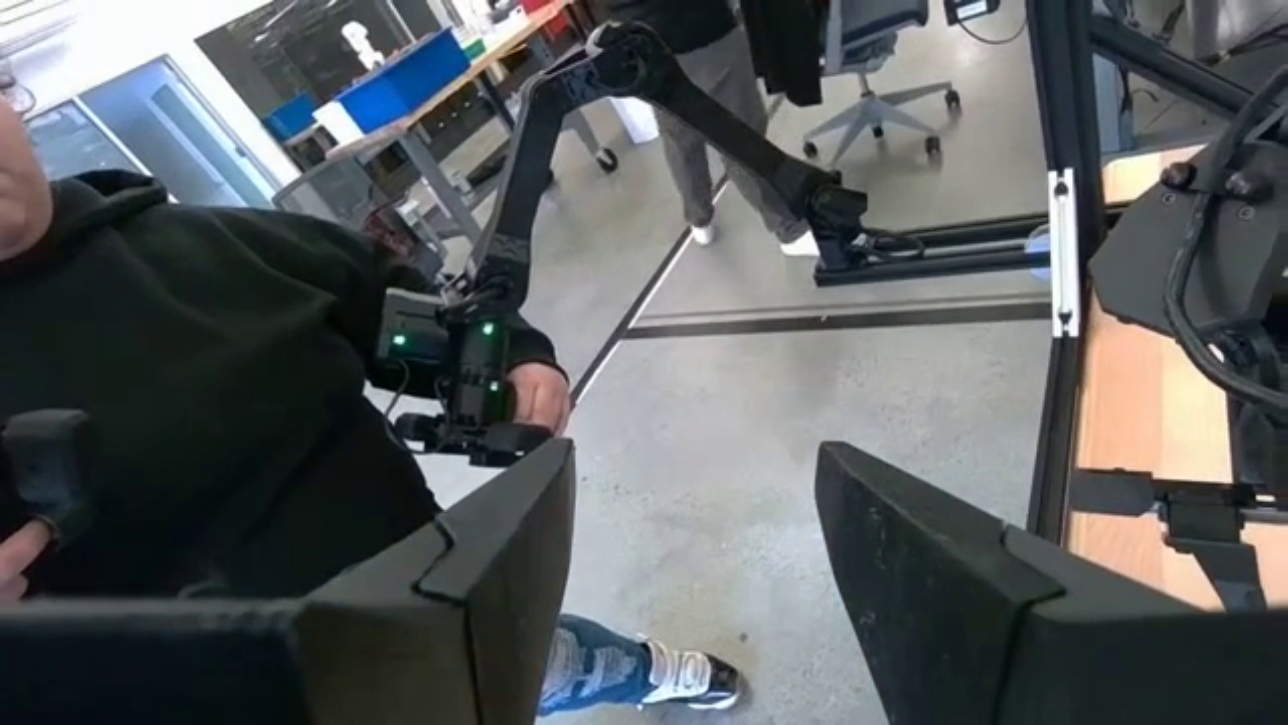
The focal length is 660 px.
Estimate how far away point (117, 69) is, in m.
3.929
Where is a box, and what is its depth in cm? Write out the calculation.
Pixel: (405, 83)
Edge pixels: (352, 119), (459, 47)
Size in pixels = √((459 − 352)² + (119 − 47)²) = 129 px
True size ≈ 64.8 cm
Distance from the camera = focal length × true size / size in pixels = 660 × 64.8 / 129 = 331.5 cm
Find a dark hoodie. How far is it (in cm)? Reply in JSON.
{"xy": [190, 315], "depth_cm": 43.7}
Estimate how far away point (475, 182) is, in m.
4.102
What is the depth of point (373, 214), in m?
3.427
